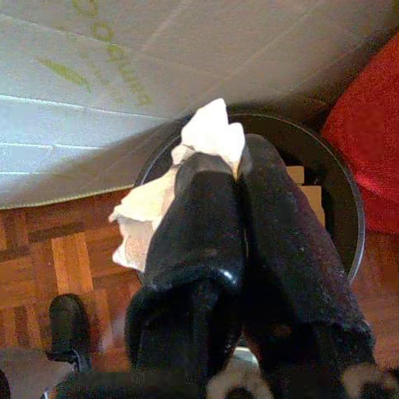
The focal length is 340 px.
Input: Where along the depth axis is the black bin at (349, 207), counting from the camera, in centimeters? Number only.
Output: 42.0
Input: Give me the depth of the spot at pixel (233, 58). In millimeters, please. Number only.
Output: 303
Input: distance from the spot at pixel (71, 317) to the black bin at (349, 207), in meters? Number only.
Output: 0.551
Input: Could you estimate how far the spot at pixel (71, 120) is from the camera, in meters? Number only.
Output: 0.356
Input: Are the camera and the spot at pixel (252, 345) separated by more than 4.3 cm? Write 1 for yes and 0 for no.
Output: 1
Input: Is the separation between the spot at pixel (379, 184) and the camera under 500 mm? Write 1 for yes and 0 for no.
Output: 1
